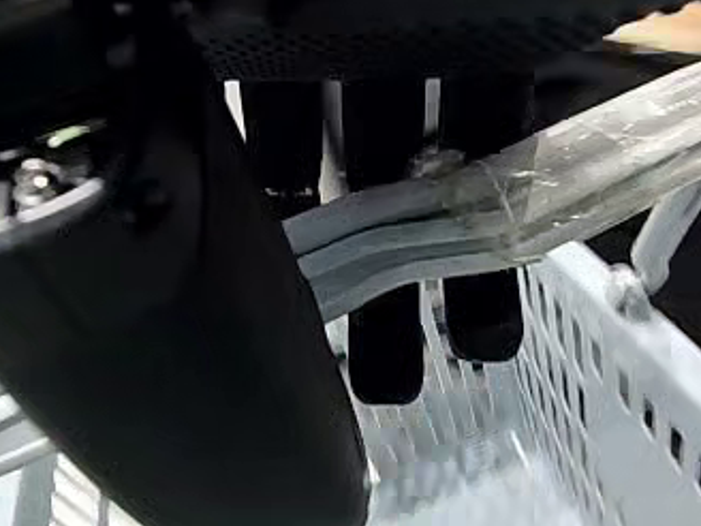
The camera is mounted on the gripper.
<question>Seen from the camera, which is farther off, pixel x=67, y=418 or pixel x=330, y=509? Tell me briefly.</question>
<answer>Of pixel x=67, y=418 and pixel x=330, y=509, the more remote from the camera is pixel x=330, y=509.</answer>
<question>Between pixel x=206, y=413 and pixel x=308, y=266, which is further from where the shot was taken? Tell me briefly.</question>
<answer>Depth comparison of pixel x=308, y=266 and pixel x=206, y=413: the farther is pixel x=308, y=266.</answer>
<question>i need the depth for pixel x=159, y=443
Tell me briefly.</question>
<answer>From where the picture was taken, pixel x=159, y=443 is about 2.6 in away.</answer>
